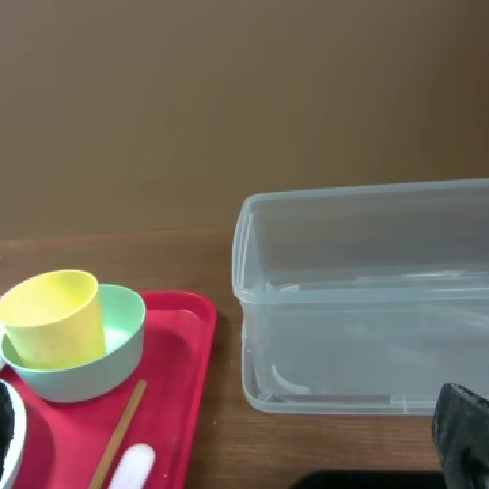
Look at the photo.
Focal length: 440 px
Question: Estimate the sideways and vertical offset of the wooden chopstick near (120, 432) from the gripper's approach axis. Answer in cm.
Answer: The in-plane displacement from the gripper axis to the wooden chopstick near (120, 432) amounts to 7.4 cm to the left and 18.1 cm down.

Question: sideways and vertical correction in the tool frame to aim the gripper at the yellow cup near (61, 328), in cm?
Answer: To line the gripper up with the yellow cup near (61, 328) in its own frame, it should move 11.4 cm to the left and 11.0 cm down.

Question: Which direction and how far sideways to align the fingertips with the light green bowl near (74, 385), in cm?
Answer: For the light green bowl near (74, 385): 11.1 cm to the left.

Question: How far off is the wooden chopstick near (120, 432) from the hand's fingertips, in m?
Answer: 0.250 m from the fingertips.

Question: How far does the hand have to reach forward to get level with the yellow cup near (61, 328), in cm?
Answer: 18.2 cm ahead.

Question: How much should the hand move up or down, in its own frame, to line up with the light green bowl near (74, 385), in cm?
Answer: The up/down move of the end effector in its own frame that lines it up with the light green bowl near (74, 385) is 15.9 cm down.

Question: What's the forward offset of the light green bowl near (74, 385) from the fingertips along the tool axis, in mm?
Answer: 180 mm or so.

